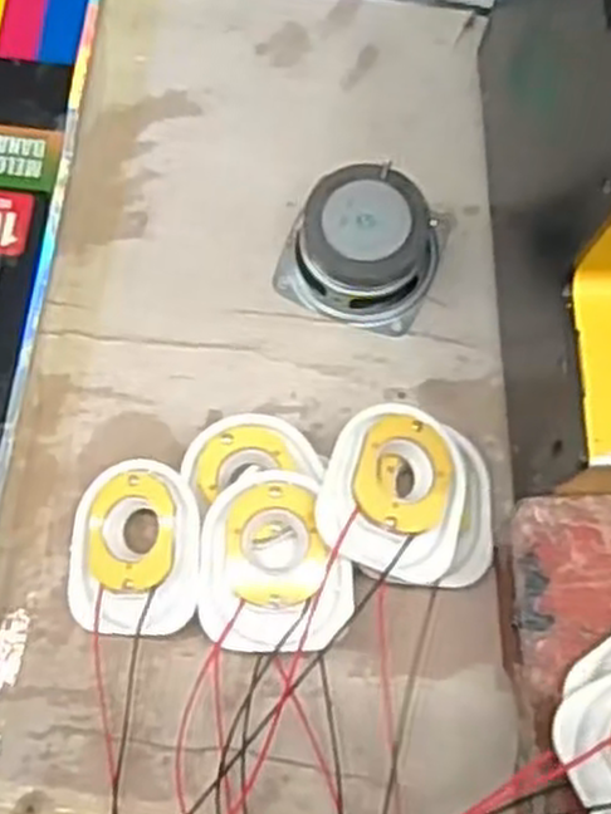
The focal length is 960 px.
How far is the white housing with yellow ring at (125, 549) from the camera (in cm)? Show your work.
Edges: (132, 459), (132, 638)
Real size ≈ 6.0 cm
Size in pixels = 638 - 459 = 179 px
Distance from the camera = focal length × real size / size in pixels = 960 × 6.0 / 179 = 32.2 cm
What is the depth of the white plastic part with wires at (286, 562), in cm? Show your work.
Edges: (275, 471), (275, 653)
Real size ≈ 5.9 cm
Size in pixels = 653 - 471 = 182 px
Distance from the camera = focal length × real size / size in pixels = 960 × 5.9 / 182 = 31.1 cm
